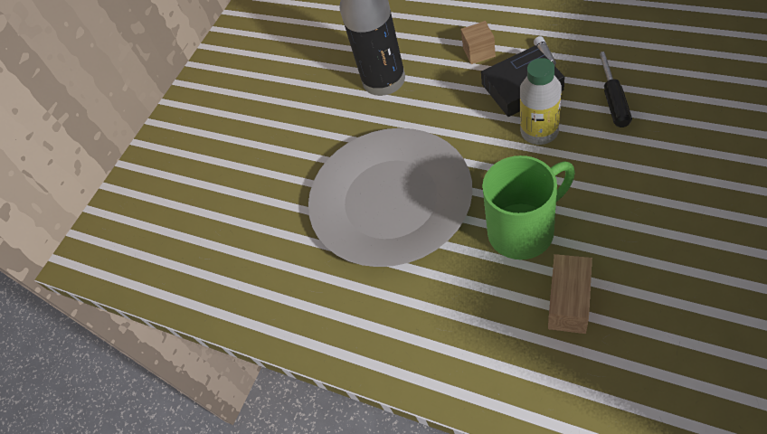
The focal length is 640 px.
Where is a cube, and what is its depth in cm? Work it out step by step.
Position in the image: (478, 42)
Edge pixels: (473, 25), (484, 60)
Span in the image = √((484 − 473)² + (60 − 25)²) = 37 px
True span ≈ 4.9 cm
Distance from the camera = focal length × true span / span in the image = 640 × 4.9 / 37 = 84.8 cm
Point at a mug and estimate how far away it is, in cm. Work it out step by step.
Position in the image: (521, 195)
Edge pixels: (517, 258), (531, 157)
Span in the image = √((531 − 517)² + (258 − 157)²) = 102 px
True span ≈ 11.4 cm
Distance from the camera = focal length × true span / span in the image = 640 × 11.4 / 102 = 71.5 cm
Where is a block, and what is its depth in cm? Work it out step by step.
Position in the image: (570, 294)
Edge pixels: (567, 331), (573, 256)
Span in the image = √((573 − 567)² + (331 − 256)²) = 75 px
True span ≈ 7.7 cm
Distance from the camera = focal length × true span / span in the image = 640 × 7.7 / 75 = 65.7 cm
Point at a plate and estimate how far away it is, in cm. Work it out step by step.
Position in the image: (390, 197)
Edge pixels: (309, 197), (471, 197)
Span in the image = 471 − 309 = 162 px
True span ≈ 20.3 cm
Distance from the camera = focal length × true span / span in the image = 640 × 20.3 / 162 = 80.2 cm
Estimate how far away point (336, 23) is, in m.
1.001
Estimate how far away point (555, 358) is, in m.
0.659
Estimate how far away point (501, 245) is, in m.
0.715
